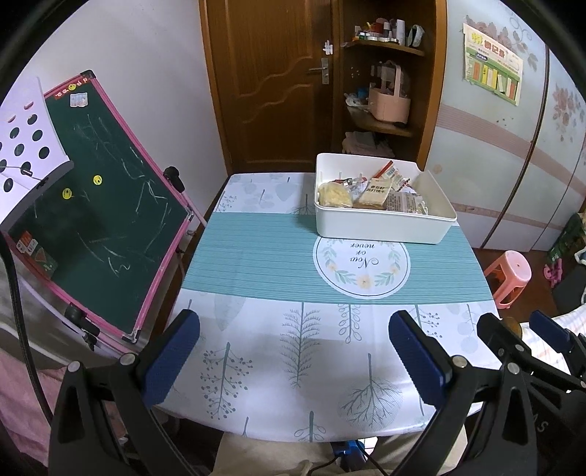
Question: Straight-line distance, the tan wrapped bar seen at (375, 192) to the red-and-white sachet seen at (392, 172) (metres)? Number only.
Answer: 0.103

Question: Straight-line distance, the wooden door seen at (271, 84) to the corner shelf seen at (385, 125) (metres)? Number only.
Answer: 0.827

Question: Straight-line distance, the pink basket seen at (388, 104) to the yellowish cake packet seen at (335, 194) (metres)? Number only.
Answer: 0.767

Question: Straight-line distance, the point at (330, 141) to the table seen at (256, 249) (metres)? Number only.
Answer: 1.339

Question: Straight-line distance, the point at (199, 415) to the point at (369, 134) (metres)? Number only.
Answer: 1.565

